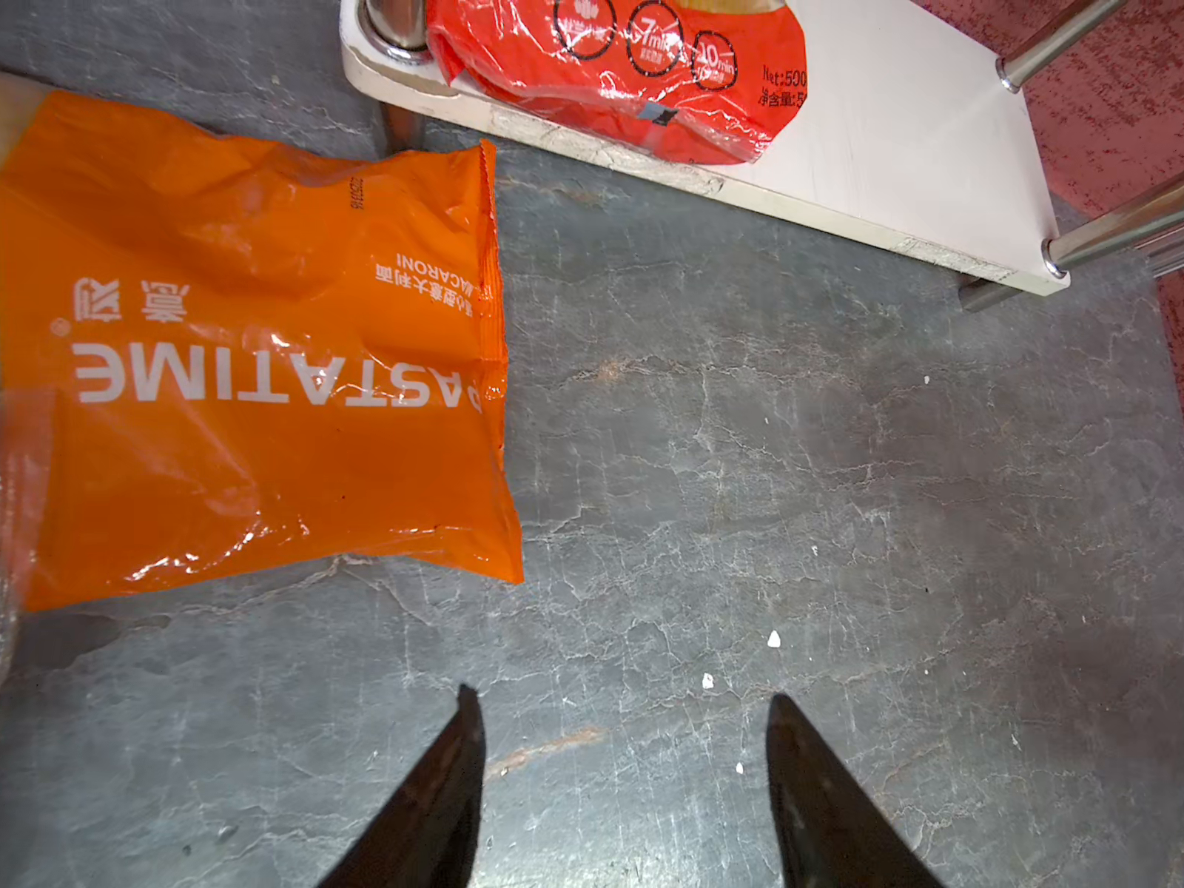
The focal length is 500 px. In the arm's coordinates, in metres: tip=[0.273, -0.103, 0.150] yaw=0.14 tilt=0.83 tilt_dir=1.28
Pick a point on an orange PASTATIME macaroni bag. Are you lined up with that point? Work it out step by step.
Orange PASTATIME macaroni bag: at (260, 345)
Spot straight below the gripper: (483, 652)
Error right in the image ≈ -0.085 m
Error up in the image ≈ 0.093 m
Image right, in the arm's axes = (cos(yaw), sin(yaw)) = (cos(0.14), sin(0.14)) = (0.990, 0.140)
Image up, in the arm's axes = (-sin(yaw), cos(yaw)) = (-0.140, 0.990)
Move = error right × image right + error up × image up = -0.085 × (0.990, 0.140) + 0.093 × (-0.140, 0.990) = (-0.097, 0.080) m
Goal = tip + move = (0.273, -0.103) + (-0.097, 0.080) = (0.176, -0.023) m
Length of the move = √((-0.097)² + 0.080²) = 0.126 m
Lined up (within 0.02 m)? 0.126 ≥ 0.02, so no
